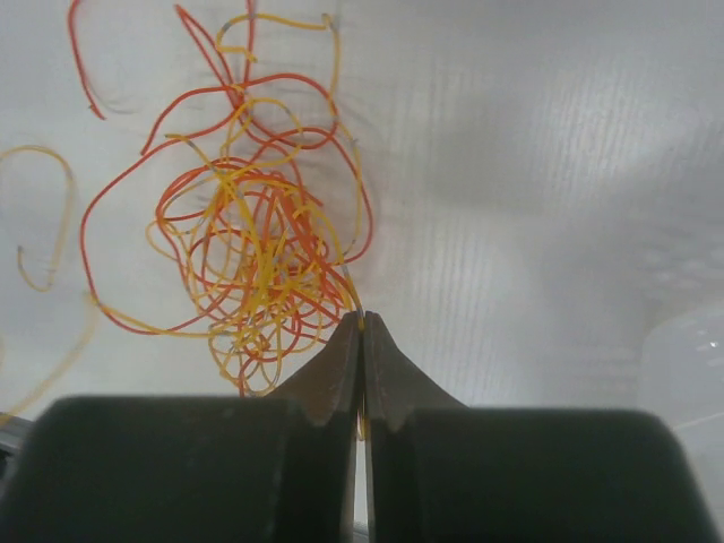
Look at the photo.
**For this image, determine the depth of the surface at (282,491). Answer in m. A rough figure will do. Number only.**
0.03

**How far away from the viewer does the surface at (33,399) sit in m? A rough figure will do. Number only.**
0.36

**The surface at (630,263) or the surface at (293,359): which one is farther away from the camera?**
surface at (293,359)

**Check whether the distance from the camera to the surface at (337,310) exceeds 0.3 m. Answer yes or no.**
no

